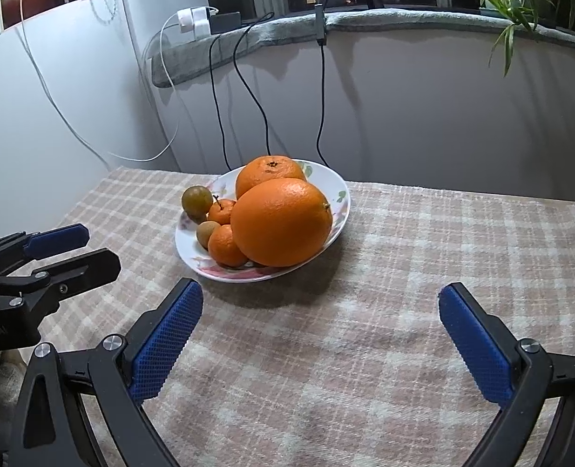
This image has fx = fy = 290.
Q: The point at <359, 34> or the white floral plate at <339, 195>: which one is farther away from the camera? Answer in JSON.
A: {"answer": "point at <359, 34>"}
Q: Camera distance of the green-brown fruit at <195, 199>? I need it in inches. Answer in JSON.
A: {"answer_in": 11.1}
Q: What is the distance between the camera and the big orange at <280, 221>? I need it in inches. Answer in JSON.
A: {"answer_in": 7.4}
